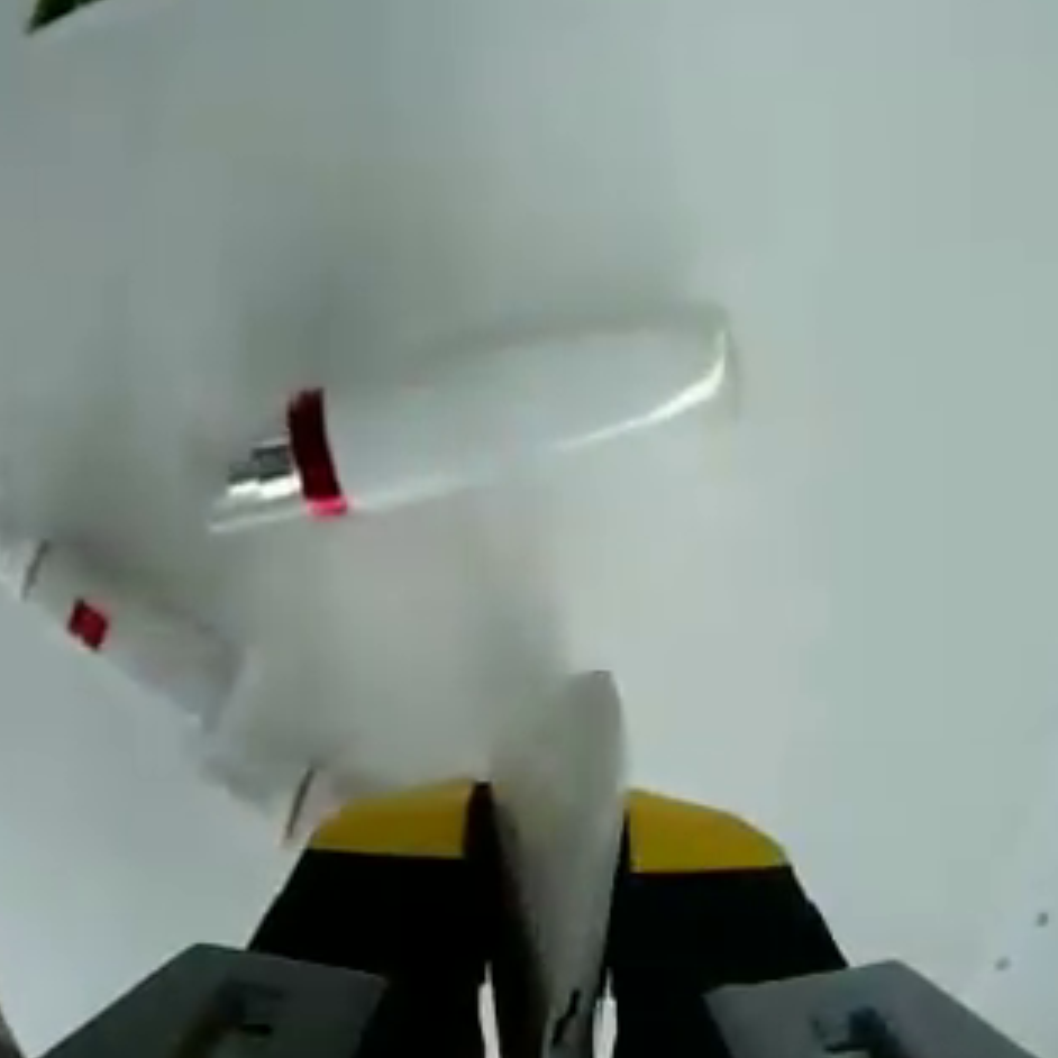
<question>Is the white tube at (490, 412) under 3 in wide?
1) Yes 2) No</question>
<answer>1) Yes</answer>
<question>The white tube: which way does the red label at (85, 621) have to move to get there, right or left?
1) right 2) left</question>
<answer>1) right</answer>
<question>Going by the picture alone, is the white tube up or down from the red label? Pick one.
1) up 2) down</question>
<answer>1) up</answer>
